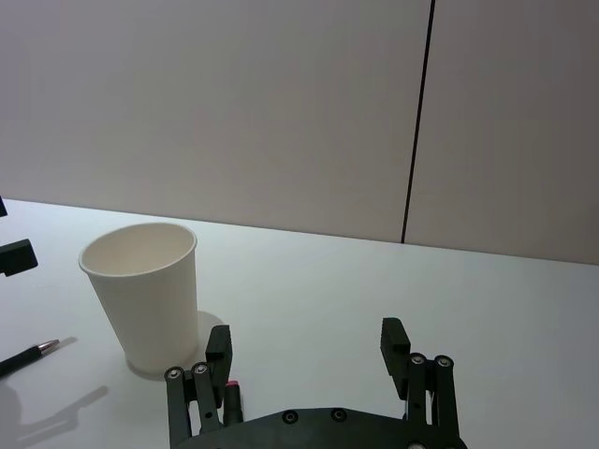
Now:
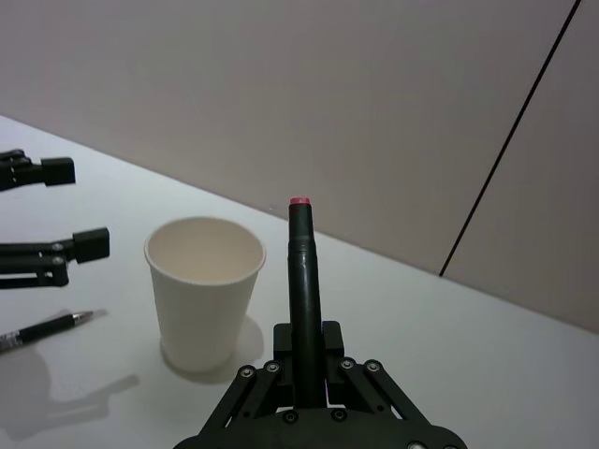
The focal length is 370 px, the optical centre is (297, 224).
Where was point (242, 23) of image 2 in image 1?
[160, 54]
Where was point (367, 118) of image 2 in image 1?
[291, 111]
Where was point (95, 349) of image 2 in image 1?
[65, 372]
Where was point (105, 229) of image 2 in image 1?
[26, 240]
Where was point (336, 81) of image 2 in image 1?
[255, 85]
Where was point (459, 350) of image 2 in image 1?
[424, 304]
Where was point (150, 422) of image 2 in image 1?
[120, 424]
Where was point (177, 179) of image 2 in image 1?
[140, 212]
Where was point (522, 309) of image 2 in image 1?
[486, 255]
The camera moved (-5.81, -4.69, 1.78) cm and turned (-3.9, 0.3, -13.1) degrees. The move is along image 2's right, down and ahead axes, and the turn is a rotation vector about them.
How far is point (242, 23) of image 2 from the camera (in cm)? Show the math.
Match in image 1: (160, 54)
Lens distortion: small
Corrected for the turn = (160, 54) rotated by (3.9, -0.3, 13.1) degrees = (199, -6)
Shift in x = 199 - 242 = -43 px
Pixels from centre = 199 - 297 = -98 px
Depth = (focal length · move right - pixels from centre · move ahead) / shift = (370 · (-5.81) - (-98) · 1.78) / (-43) = (-2149.7 - (-174.44)) / (-43) = -1975.26 / (-43) = 45.9 cm
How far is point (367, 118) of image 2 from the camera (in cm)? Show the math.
Match in image 1: (291, 111)
Lens distortion: small
Corrected for the turn = (291, 111) rotated by (3.9, -0.3, 13.1) degrees = (318, 84)
Shift in x = 318 - 367 = -49 px
Pixels from centre = 318 - 297 = 21 px
Depth = (focal length · move right - pixels from centre · move ahead) / shift = (370 · (-5.81) - 21 · 1.78) / (-49) = (-2149.7 - 37.38) / (-49) = -2187.08 / (-49) = 44.6 cm
